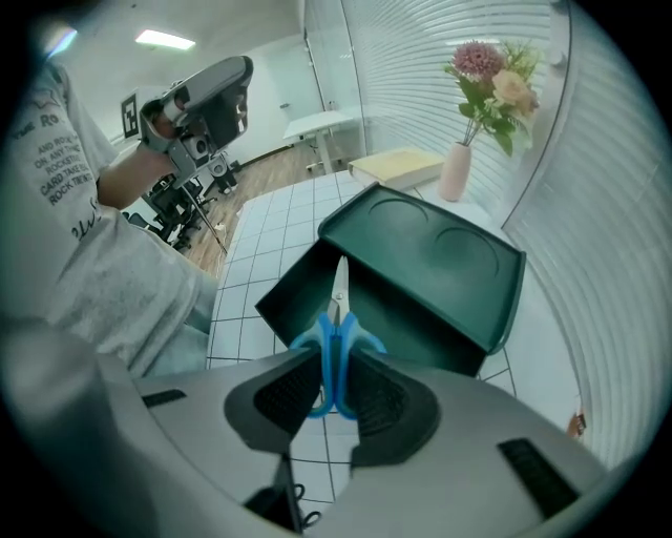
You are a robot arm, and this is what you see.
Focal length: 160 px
**Question:** which one is more distant the open dark green box seen at 442,263 or the point at 219,194
Reply in plain English.
**Answer:** The point at 219,194, I'd say.

**Question:** which one is more distant the point at 394,239 or the point at 225,321
Reply in plain English.
**Answer:** The point at 225,321, I'd say.

**Question:** which one is more distant the point at 225,225 or the point at 236,303
Reply in plain English.
**Answer:** The point at 225,225, I'd say.

**Question:** which one is more distant the point at 207,322 or the point at 296,128
Reply in plain English.
**Answer:** The point at 296,128, I'd say.

**Question:** Not the pixel distance, the real one: how far is the point at 394,239 from the open dark green box seen at 442,263? Reply in plain English.
**Answer:** Close to 6.4 cm.

